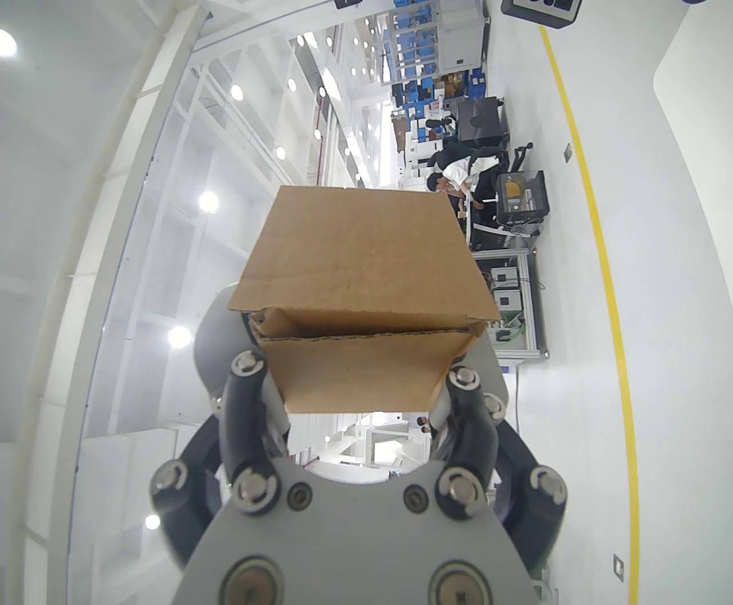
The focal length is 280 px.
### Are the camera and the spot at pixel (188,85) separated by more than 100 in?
Yep.

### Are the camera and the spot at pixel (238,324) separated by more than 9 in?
Nope.

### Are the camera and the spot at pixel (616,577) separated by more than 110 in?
Nope.

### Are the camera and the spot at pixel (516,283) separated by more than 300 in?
Nope.

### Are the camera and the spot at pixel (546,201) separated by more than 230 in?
Nope.

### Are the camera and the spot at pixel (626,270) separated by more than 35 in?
Yep.

